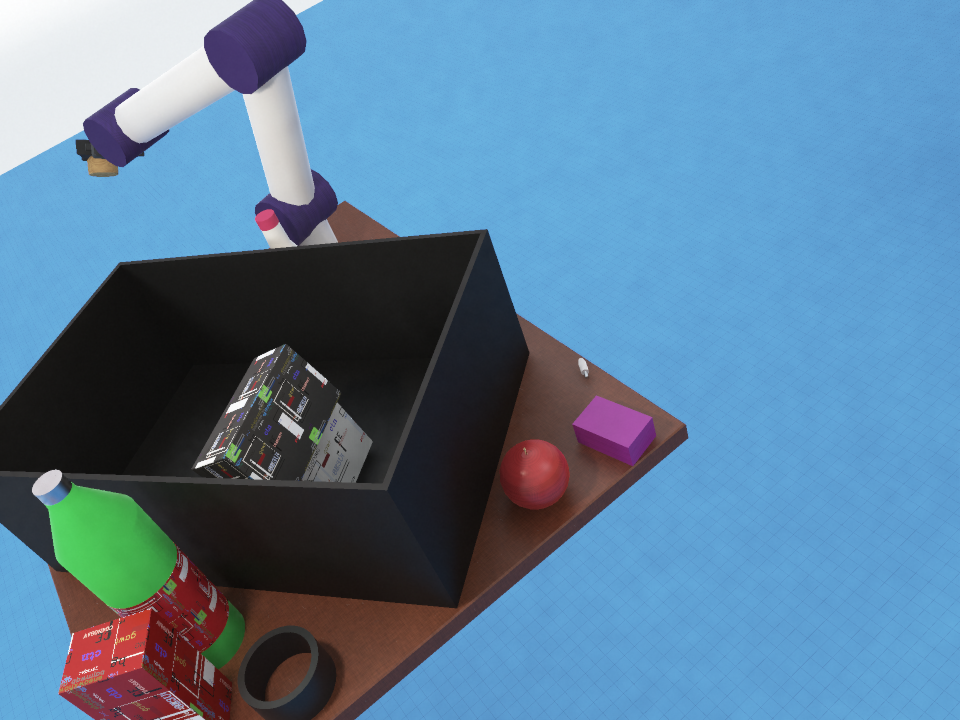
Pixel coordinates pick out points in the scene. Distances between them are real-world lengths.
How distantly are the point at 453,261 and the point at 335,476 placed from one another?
31.5 centimetres

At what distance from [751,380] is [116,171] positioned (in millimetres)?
1529

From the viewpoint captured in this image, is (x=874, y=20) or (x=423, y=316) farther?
(x=874, y=20)

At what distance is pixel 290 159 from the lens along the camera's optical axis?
123.7 centimetres

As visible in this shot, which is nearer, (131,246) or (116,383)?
(116,383)

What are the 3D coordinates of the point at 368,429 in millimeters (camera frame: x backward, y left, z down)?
(-1154, 156, 97)

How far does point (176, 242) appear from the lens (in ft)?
11.459

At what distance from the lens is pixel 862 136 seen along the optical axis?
2.658m

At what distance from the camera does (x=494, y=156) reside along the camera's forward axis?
127.72 inches

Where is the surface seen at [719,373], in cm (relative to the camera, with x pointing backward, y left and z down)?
(-211.7, -61.5, 3.5)

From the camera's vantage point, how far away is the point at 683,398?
2.092 meters

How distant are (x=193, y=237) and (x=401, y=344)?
2561 mm

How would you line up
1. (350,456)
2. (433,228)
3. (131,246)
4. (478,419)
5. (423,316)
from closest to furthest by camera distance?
(478,419) < (350,456) < (423,316) < (433,228) < (131,246)

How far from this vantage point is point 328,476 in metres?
1.027

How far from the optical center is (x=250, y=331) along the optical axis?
1.285 meters

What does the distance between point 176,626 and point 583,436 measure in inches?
20.01

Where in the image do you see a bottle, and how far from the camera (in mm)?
(137, 565), 821 mm

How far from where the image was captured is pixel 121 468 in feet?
4.057
